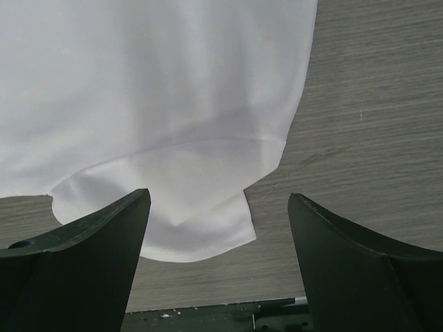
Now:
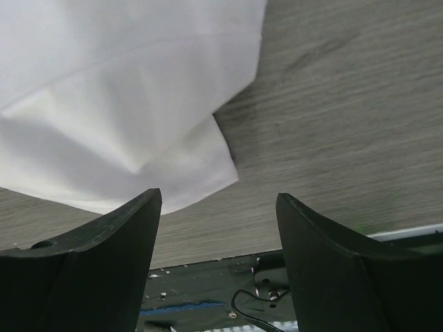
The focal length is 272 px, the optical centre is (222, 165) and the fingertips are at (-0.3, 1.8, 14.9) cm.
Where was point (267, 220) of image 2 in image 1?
[271, 272]
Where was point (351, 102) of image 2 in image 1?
[343, 189]
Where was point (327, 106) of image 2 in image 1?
[326, 190]
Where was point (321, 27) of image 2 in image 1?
[326, 139]
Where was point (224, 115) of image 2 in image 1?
[250, 189]
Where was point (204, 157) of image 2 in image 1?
[231, 219]
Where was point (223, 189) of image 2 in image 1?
[243, 245]
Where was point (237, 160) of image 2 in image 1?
[255, 223]
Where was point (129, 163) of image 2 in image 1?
[172, 218]
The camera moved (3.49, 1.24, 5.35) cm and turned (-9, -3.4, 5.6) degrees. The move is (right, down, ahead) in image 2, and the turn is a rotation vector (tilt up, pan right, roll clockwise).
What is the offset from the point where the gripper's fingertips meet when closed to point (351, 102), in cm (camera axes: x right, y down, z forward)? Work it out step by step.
In image 1: (343, 189)
Lens distortion: small
Corrected for the turn = (343, 189) rotated by (9, 3.4, -5.6) degrees = (363, 133)
Shift in y = 133 − 102 = 31 px
Pixels from centre = 133 − 165 = -32 px
Depth = (focal length × move down − pixels from centre × move ahead) / shift = (272 × 1.24 − (-32) × 5.35) / 31 = (337.28 − (-171.2)) / 31 = 508.48 / 31 = 16.4 cm
Right of the camera = (x − centre x) × depth / focal length = (351 − 222) × 16.4 / 272 = 7.8 cm
Down from the camera = (y − centre y) × depth / focal length = (102 − 165) × 16.4 / 272 = -3.8 cm
From the fingertips = (right, down, depth) − fingertips = (7.8, -3.8, 16.4) − (-0.3, 1.8, 14.9) = (8.1, -5.6, 1.5) cm
Is that point where the fingertips would close? no
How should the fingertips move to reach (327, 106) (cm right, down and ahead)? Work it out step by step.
In image 1: (326, 190)
Lens distortion: small
Corrected for the turn = (326, 190) rotated by (9, 3.4, -5.6) degrees = (345, 136)
Shift in y = 136 − 106 = 30 px
Pixels from centre = 136 − 165 = -29 px
Depth = (focal length × move down − pixels from centre × move ahead) / shift = (272 × 1.24 − (-29) × 5.35) / 30 = (337.28 − (-155.15)) / 30 = 492.43 / 30 = 16.4 cm
Right of the camera = (x − centre x) × depth / focal length = (327 − 222) × 16.4 / 272 = 6.3 cm
Down from the camera = (y − centre y) × depth / focal length = (106 − 165) × 16.4 / 272 = -3.6 cm
From the fingertips = (right, down, depth) − fingertips = (6.3, -3.6, 16.4) − (-0.3, 1.8, 14.9) = (6.6, -5.4, 1.5) cm
Is that point where the fingertips would close? no
